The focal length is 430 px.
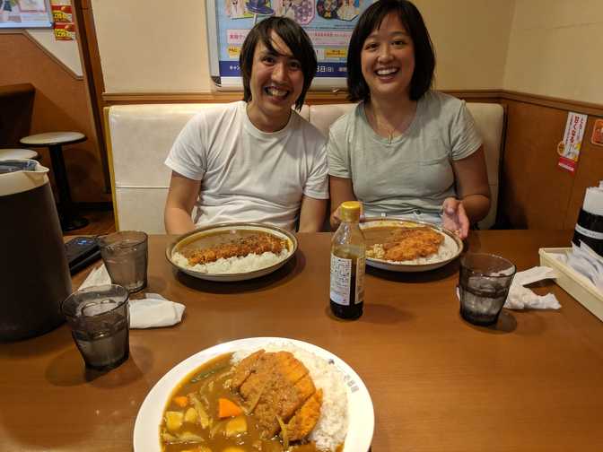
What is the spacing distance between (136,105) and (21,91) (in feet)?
8.44

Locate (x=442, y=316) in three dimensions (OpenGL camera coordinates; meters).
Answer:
(0.33, -0.21, -0.98)

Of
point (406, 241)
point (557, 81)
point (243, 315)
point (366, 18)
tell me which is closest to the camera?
point (243, 315)

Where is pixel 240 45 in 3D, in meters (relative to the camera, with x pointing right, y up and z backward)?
(-0.33, 0.99, -2.33)

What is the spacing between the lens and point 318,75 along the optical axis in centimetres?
243

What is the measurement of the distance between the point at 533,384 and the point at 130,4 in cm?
245

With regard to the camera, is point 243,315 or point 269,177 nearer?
point 243,315

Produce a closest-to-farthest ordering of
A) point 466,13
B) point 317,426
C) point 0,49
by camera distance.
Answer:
point 317,426
point 466,13
point 0,49

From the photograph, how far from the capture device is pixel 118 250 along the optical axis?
1.05 m

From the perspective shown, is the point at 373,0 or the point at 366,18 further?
the point at 373,0

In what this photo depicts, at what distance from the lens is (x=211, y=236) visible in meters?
1.36

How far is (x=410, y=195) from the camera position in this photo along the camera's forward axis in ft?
5.88

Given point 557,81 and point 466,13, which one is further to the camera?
point 466,13

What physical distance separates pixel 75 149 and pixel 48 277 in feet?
13.1

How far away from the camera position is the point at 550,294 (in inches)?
40.6

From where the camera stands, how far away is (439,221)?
1.72 metres

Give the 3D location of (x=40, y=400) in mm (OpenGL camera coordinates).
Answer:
(-455, -305, -743)

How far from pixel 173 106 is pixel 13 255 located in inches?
58.9

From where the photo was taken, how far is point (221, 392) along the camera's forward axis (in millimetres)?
736

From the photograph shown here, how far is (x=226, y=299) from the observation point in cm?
106

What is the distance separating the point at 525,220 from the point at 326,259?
1.52 meters

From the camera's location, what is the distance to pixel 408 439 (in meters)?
0.66

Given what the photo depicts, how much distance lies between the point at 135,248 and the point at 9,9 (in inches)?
173
